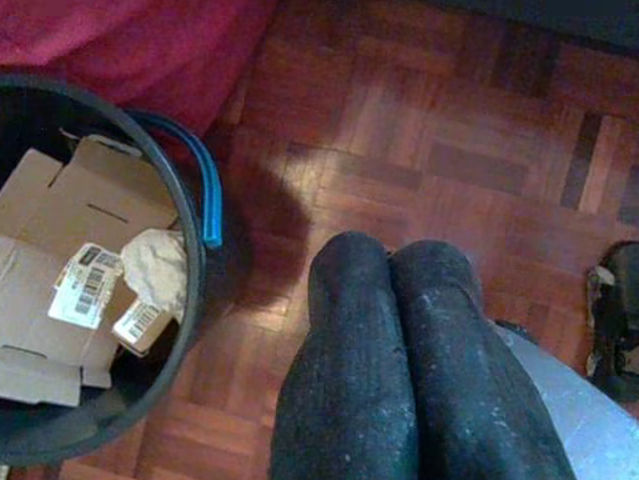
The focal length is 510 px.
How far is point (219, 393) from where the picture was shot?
0.707 m

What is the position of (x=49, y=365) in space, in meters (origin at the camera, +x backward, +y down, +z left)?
(-0.502, 0.122, 0.262)

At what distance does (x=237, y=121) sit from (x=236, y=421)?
412mm

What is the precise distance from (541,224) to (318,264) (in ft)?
2.035

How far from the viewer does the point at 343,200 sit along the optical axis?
2.196 feet

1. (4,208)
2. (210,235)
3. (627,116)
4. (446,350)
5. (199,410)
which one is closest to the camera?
(446,350)

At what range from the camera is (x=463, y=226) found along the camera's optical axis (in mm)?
651

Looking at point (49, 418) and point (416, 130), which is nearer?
point (49, 418)

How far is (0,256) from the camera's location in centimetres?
49.4

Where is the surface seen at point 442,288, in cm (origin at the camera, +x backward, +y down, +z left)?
(-7.2, 0.7, -1.8)

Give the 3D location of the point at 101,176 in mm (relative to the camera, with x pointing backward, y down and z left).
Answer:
(-474, -58, 201)

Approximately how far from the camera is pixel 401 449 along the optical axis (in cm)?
5.3

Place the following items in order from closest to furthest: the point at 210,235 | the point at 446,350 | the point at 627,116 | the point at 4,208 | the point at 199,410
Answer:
1. the point at 446,350
2. the point at 210,235
3. the point at 4,208
4. the point at 627,116
5. the point at 199,410

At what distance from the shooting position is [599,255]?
63.2cm

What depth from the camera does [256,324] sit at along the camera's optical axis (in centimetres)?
69.4

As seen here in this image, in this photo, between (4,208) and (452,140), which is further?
(452,140)

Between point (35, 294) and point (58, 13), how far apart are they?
0.888 ft

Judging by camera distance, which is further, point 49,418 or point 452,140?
point 452,140

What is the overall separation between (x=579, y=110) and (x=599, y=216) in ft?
0.460

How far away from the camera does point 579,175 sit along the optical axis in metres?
0.630

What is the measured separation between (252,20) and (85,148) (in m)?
0.263

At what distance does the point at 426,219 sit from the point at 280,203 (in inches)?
7.72

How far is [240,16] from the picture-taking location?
0.571 m
